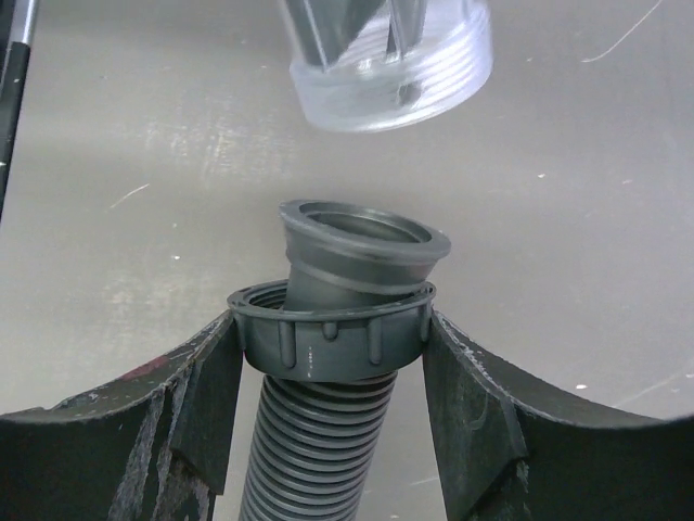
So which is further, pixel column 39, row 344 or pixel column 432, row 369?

pixel column 39, row 344

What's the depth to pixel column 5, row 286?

I'd estimate 9.7 in.

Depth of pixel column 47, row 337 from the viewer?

I'd estimate 9.8 in.

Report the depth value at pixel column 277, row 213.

The camera is 11.5 in from pixel column 277, row 213.

